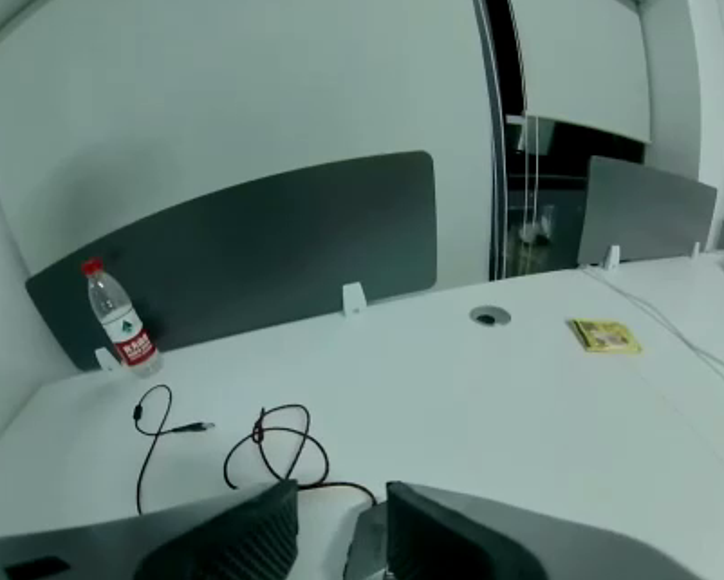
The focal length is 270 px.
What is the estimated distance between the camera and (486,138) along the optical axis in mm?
593

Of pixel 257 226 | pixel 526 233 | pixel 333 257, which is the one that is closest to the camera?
pixel 257 226

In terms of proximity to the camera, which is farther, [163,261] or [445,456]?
[163,261]

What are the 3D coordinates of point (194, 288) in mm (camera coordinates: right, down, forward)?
(-279, -12, 412)

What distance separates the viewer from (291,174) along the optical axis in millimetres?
380

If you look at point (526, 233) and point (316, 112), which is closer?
point (316, 112)

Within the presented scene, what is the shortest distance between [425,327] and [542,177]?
650mm

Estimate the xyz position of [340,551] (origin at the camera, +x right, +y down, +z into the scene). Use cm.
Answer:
(-1.3, 19.6, 14.6)

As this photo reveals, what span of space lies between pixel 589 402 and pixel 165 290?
24.67 inches

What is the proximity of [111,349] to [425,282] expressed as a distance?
62.6cm

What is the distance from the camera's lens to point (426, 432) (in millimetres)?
244

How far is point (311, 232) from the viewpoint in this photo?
0.418m

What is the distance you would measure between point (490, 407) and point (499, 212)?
560 mm

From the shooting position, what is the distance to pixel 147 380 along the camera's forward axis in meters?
0.375

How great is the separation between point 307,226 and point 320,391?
0.244 metres

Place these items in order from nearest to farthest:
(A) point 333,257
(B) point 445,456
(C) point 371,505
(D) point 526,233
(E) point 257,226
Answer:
(C) point 371,505 → (B) point 445,456 → (E) point 257,226 → (A) point 333,257 → (D) point 526,233

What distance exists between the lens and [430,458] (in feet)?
0.715

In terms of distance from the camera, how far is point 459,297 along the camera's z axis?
1.630 ft

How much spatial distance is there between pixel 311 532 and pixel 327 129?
633 mm

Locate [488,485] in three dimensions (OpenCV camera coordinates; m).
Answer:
(0.113, 0.161, 0.185)

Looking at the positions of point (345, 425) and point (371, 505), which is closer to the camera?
point (371, 505)

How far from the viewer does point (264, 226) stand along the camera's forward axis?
0.400 metres

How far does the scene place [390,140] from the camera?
21.98 inches
